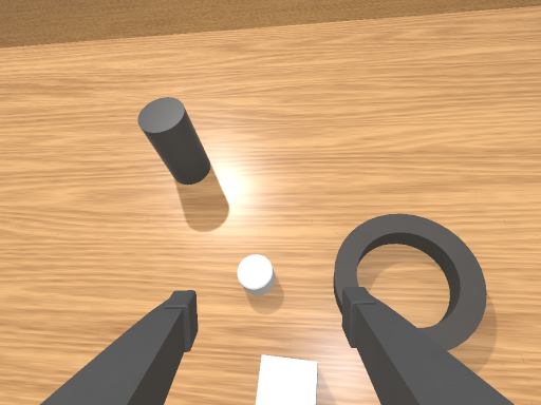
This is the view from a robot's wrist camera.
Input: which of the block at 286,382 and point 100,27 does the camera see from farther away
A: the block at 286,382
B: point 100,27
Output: B
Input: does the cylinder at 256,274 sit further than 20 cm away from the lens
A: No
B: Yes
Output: B
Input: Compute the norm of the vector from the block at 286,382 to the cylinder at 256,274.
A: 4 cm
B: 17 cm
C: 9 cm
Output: C
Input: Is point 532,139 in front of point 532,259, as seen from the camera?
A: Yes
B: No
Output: B
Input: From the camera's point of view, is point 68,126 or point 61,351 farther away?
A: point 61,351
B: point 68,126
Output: B
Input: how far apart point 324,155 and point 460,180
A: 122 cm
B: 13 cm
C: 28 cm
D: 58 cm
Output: B
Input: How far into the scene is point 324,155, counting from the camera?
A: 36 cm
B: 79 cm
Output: A
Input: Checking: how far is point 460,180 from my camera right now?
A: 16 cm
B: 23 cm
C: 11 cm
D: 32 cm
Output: D
